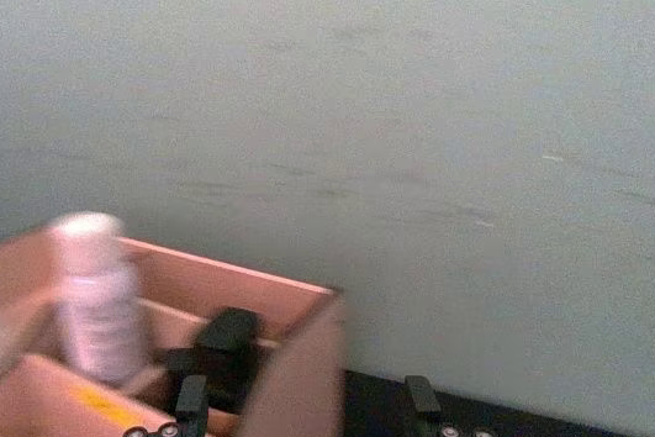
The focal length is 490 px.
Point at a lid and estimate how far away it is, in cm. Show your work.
Position in the image: (84, 236)
Opposite edges: (57, 243), (119, 243)
Apparent span = 119 - 57 = 62 px
Real span ≈ 3.3 cm
Distance from the camera = focal length · real span / apparent span = 490 · 3.3 / 62 = 26.1 cm
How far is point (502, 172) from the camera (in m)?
0.337
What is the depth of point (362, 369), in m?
0.449
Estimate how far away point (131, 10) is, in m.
0.408
